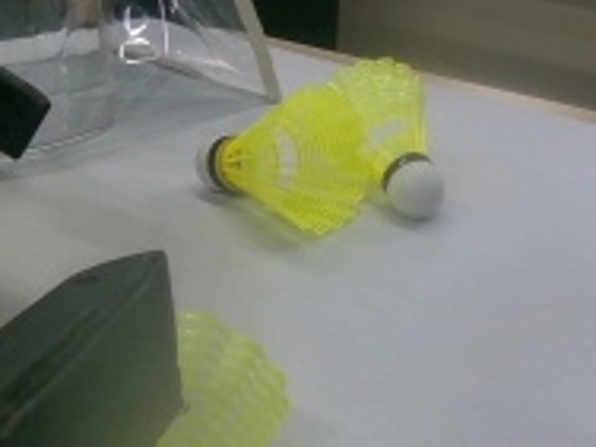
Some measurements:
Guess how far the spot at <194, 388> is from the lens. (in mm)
157 millimeters.
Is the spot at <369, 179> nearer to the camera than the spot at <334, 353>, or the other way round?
The spot at <334, 353>.
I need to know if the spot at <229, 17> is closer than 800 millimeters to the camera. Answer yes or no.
Yes.
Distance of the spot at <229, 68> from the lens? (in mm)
464 millimeters.
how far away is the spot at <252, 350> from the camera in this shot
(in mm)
158 millimeters.
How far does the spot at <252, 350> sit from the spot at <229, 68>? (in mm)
334 millimeters.
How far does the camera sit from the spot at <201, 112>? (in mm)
459 millimeters.
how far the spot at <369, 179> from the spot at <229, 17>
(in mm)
180 millimeters.
